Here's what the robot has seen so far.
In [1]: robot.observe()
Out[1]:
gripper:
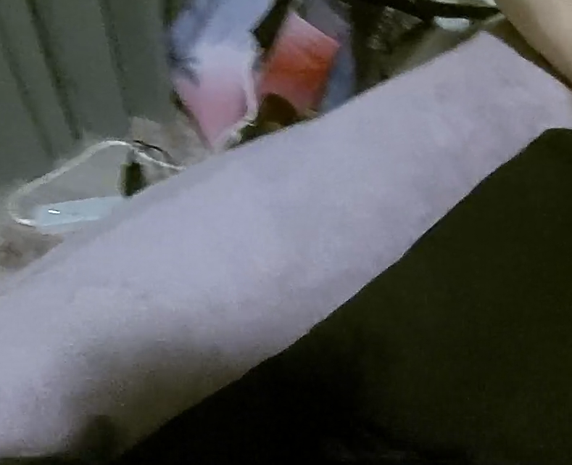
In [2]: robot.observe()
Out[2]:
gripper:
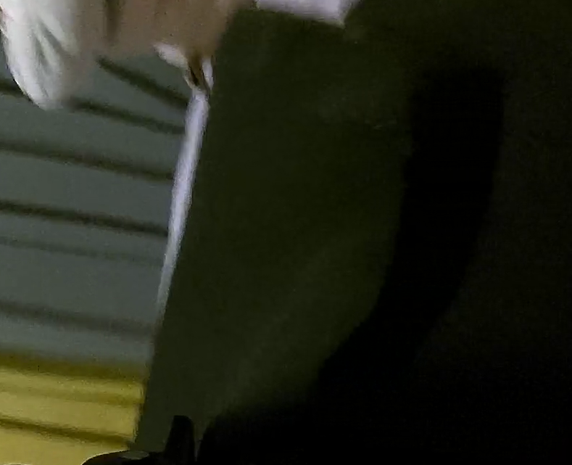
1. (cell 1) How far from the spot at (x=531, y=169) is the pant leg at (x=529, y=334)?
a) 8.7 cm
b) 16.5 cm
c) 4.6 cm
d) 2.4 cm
a)
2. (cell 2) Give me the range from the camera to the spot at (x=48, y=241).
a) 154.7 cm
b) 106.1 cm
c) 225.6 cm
b)
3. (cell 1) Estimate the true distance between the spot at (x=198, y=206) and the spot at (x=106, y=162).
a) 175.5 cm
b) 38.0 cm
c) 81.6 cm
c)
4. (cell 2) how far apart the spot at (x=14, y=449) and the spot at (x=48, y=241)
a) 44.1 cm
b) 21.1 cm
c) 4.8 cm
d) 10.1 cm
a)
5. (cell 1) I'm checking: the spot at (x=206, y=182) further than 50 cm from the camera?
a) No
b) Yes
a)
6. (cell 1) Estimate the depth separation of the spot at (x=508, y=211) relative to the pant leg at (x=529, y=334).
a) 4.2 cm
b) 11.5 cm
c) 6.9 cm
a)
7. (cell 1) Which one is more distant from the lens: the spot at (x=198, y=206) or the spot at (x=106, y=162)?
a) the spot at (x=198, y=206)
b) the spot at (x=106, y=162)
b)
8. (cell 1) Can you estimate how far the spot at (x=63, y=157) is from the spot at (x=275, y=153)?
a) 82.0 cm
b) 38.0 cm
a)
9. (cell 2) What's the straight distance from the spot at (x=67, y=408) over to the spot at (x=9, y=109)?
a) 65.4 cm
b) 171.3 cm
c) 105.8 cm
a)
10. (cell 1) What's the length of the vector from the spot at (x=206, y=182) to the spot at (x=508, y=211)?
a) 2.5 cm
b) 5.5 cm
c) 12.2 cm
c)
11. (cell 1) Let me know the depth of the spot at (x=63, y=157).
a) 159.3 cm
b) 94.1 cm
b)
